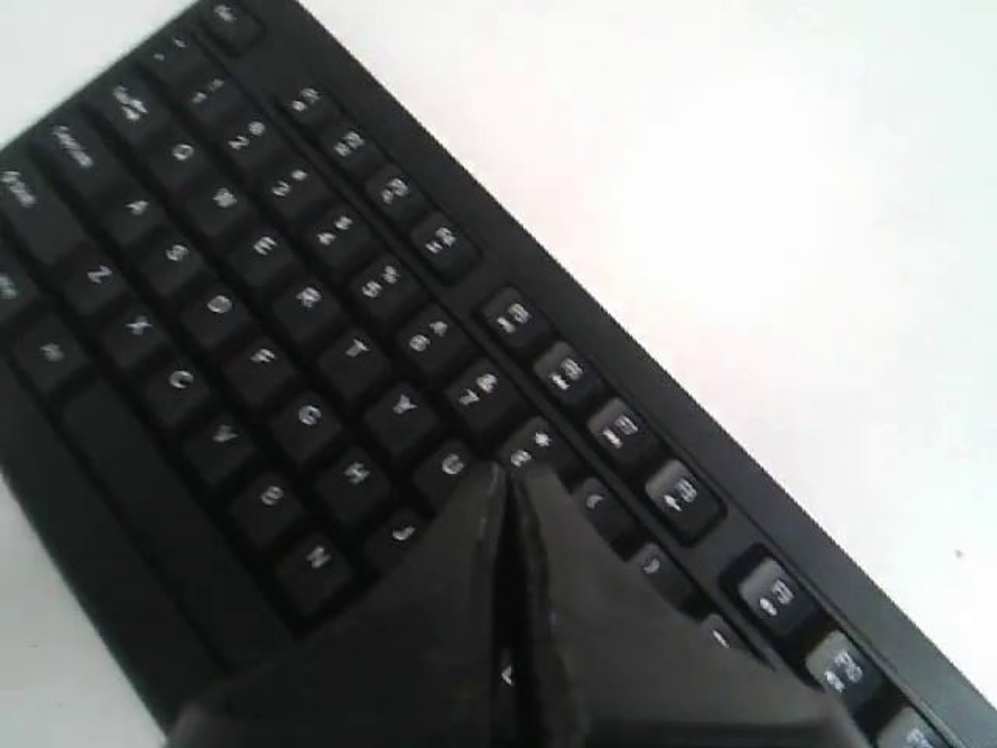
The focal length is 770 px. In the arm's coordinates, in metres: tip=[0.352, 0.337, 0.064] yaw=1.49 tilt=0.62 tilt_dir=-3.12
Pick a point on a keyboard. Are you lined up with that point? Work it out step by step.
Keyboard: pixel (274, 318)
Where the gripper would land if lowered straight down: (515, 556)
Gap right in the picture ≈ -0.062 m
Gap up in the picture ≈ 0.058 m
Picture right, in the arm's axes = (cos(yaw), sin(yaw)) = (cos(1.49), sin(1.49)) = (0.081, 0.997)
Picture up, in the arm's axes = (-sin(yaw), cos(yaw)) = (-0.997, 0.081)
Move = gap right × picture right + gap up × picture up = -0.062 × (0.081, 0.997) + 0.058 × (-0.997, 0.081) = (-0.063, -0.057) m
Goal = tip + move = (0.352, 0.337) + (-0.063, -0.057) = (0.289, 0.280) m
Length of the move = √((-0.063)² + (-0.057)²) = 0.085 m
Lined up (within 0.02 m)? 0.085 ≥ 0.02, so no
